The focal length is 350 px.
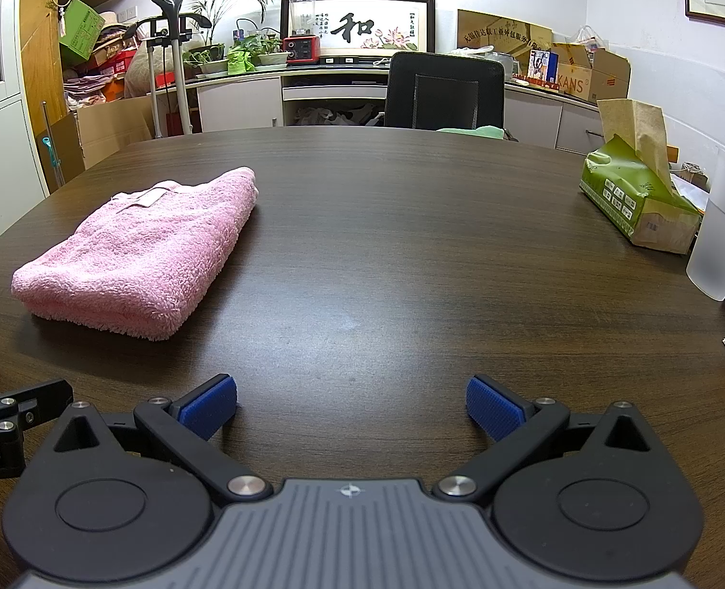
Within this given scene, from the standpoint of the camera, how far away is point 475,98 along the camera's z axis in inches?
46.55

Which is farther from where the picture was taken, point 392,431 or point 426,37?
point 426,37

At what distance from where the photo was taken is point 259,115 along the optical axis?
57.19 inches

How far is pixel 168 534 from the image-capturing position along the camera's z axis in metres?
0.04

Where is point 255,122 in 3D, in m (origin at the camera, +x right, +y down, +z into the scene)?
(-0.496, -0.808, 1.477)

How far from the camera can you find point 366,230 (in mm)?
276

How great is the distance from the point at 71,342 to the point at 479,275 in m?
0.28

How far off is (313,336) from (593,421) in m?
0.14

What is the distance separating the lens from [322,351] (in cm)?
17.8

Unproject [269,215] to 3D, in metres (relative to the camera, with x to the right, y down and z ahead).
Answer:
(-0.080, -0.069, 0.295)

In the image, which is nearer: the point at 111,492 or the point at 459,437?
the point at 111,492

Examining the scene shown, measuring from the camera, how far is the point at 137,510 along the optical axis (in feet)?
0.14

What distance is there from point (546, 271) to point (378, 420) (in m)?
0.17

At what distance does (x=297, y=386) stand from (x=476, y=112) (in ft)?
4.49

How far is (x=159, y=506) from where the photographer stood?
46 millimetres

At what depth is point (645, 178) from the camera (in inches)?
10.78

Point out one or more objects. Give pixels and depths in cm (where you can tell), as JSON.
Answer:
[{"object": "cloudy white cup", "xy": [719, 230]}, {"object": "towel", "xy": [134, 253], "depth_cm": 20.8}, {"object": "green tissue box", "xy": [638, 200], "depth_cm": 26.5}]

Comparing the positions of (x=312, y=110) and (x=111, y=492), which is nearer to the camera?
(x=111, y=492)
